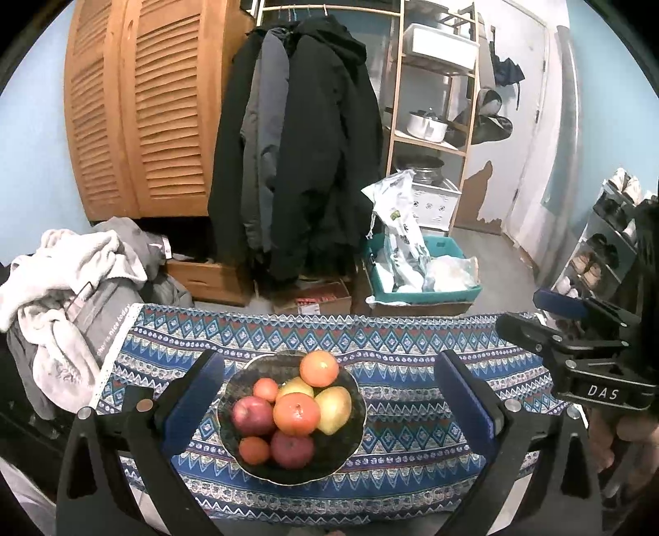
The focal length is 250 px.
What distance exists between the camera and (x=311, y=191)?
1.931ft

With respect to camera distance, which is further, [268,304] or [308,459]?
[268,304]

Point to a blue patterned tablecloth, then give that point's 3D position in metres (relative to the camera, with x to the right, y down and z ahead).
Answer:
[403, 342], at (0.161, 0.137, 0.513)

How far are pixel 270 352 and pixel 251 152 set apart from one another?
18.41 inches

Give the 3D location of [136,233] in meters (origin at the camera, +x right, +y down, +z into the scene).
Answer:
(-0.655, -0.153, 0.671)

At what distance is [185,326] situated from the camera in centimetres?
49.8

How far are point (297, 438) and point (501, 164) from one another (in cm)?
201.0

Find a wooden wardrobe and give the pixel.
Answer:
[136, 107]

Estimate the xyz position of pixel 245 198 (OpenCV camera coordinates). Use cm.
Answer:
(-21.8, -21.1, 62.0)

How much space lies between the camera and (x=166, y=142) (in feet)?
1.879

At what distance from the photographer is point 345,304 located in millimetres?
902

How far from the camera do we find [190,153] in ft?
1.988

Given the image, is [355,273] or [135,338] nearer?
[135,338]

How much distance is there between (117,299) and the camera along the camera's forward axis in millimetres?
454

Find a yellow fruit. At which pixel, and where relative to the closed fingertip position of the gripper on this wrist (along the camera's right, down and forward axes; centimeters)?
(333,408), offset (0.9, 16.4, 22.2)

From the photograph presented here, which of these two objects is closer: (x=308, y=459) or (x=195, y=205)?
(x=308, y=459)

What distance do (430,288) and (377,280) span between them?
0.566 ft

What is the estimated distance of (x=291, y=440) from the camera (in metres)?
0.314

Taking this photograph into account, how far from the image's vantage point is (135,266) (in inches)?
22.64

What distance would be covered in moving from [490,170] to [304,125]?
161.2 cm

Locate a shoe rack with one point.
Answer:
(609,255)

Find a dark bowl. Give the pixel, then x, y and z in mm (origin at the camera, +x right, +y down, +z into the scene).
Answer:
(354,416), at (42, 218, 357)
